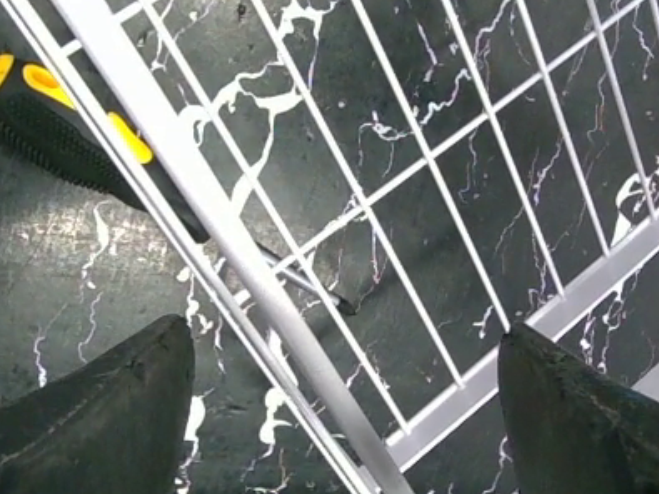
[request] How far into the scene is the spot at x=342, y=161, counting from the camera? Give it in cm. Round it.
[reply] The camera is 27 cm from the spot at x=342, y=161.
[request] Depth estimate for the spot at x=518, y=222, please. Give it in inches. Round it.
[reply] About 12 in from the camera.
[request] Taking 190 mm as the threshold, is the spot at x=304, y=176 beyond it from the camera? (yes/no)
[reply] yes
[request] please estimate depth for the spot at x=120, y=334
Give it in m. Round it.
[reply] Maybe 0.26 m.
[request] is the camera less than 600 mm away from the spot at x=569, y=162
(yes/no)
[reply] yes
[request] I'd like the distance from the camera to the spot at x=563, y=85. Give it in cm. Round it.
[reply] It's about 30 cm away.
